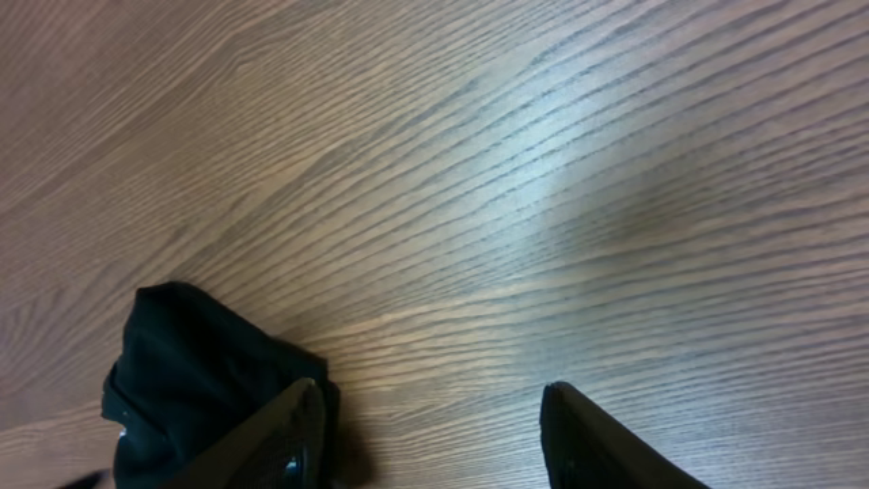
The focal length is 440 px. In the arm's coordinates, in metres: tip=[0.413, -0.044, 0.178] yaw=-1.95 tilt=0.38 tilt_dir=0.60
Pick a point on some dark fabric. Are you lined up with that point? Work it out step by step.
Dark fabric: pixel (200, 371)
Where the gripper would land: (528, 236)
Gap right in the image ≈ -0.240 m
Gap up in the image ≈ -0.117 m
Image right, in the arm's axes = (cos(yaw), sin(yaw)) = (cos(-1.95), sin(-1.95)) = (-0.370, -0.929)
Image up, in the arm's axes = (-sin(yaw), cos(yaw)) = (0.929, -0.370)
Move = gap right * image right + gap up * image up = -0.240 * (-0.370, -0.929) + (-0.117) * (0.929, -0.370) = (-0.020, 0.266) m
Goal = tip + move = (0.413, -0.044) + (-0.020, 0.266) = (0.393, 0.222) m
Length of the move = sqrt((-0.020)^2 + 0.266^2) = 0.267 m
Lined up (within 0.02 m)? 0.267 >= 0.02, so no
